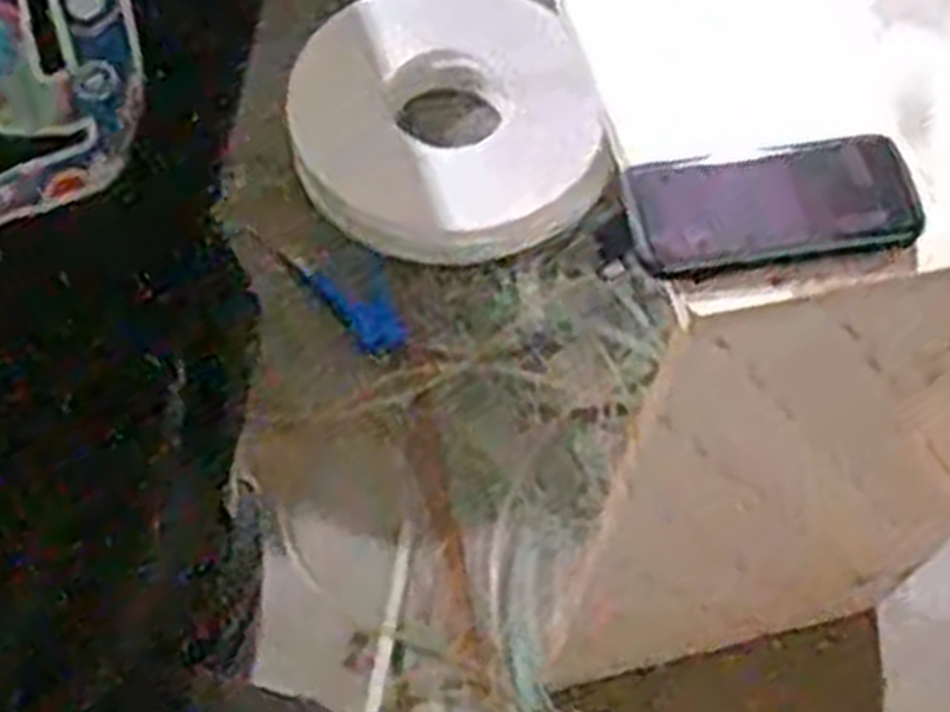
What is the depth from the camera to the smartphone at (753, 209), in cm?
78.0
